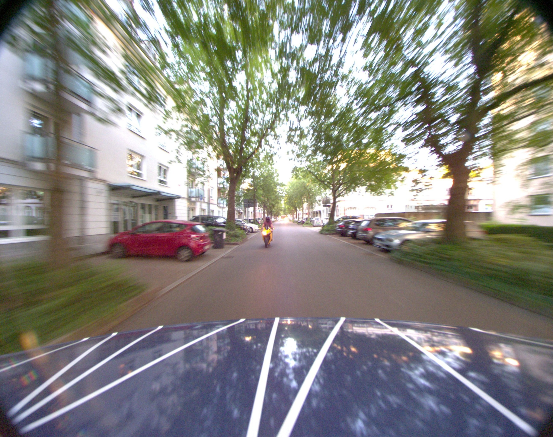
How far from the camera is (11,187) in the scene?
6605mm

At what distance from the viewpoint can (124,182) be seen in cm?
1133

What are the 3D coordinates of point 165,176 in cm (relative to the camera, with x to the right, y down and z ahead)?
(-917, -363, 1587)

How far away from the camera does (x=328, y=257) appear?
8.26m

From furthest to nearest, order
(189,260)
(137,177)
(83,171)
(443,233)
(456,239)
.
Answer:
1. (137,177)
2. (83,171)
3. (189,260)
4. (443,233)
5. (456,239)

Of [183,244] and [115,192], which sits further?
[115,192]

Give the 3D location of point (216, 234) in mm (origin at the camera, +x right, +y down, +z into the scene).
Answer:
(-3140, 710, 10019)

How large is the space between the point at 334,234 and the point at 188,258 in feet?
44.6

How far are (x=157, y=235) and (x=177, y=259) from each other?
1.15 meters

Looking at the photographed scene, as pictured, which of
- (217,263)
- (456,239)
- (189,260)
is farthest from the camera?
(217,263)

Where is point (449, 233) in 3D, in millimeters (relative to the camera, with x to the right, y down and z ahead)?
(4966, 367, 5612)

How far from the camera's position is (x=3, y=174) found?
6413mm

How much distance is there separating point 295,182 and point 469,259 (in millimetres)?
34209

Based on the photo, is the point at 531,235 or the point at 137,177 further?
the point at 137,177

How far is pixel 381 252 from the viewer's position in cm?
940

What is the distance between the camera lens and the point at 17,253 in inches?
266

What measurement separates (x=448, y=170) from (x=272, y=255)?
6.76 metres

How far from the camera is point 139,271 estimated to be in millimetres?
5994

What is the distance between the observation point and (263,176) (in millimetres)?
26249

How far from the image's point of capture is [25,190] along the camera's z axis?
697 cm

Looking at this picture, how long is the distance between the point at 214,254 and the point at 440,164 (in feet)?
30.4

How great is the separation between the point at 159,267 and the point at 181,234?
1312mm

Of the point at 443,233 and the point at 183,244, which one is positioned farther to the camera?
the point at 183,244
